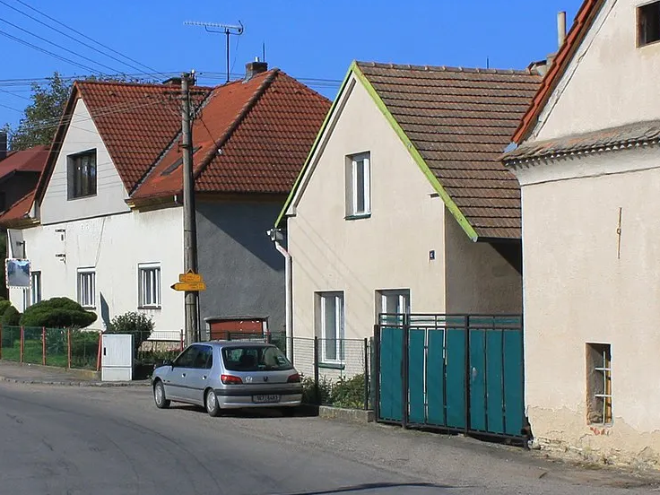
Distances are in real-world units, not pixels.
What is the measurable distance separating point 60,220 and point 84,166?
8.32 feet

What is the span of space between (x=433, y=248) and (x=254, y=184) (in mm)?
13127

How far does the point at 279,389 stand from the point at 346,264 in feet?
10.7

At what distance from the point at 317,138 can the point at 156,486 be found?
50.5 ft

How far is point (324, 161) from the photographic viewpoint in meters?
31.6

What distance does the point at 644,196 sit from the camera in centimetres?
1914

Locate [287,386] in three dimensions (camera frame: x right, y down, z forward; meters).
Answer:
(-0.83, 2.70, 28.73)

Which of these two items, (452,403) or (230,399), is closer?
(452,403)

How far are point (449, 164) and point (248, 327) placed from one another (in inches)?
424

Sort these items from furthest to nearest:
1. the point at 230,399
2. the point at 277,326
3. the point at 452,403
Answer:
the point at 277,326
the point at 230,399
the point at 452,403

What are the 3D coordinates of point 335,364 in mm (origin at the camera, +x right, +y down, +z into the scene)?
(107, 2418, 30777)

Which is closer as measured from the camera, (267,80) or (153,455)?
(153,455)

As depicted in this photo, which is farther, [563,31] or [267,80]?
[267,80]

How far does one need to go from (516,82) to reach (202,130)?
14.7 meters

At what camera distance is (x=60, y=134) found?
155 feet

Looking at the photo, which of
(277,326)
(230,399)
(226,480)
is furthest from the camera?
(277,326)

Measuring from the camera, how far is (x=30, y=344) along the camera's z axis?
141 ft

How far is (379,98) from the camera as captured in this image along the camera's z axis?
28420 millimetres

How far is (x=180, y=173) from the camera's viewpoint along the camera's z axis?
4098 cm

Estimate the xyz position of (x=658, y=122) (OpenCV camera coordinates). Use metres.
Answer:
(4.13, -1.58, 19.05)

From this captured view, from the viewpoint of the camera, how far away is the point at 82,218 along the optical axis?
46.0 meters

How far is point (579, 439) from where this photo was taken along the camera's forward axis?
20559 millimetres

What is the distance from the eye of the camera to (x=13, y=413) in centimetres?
2819
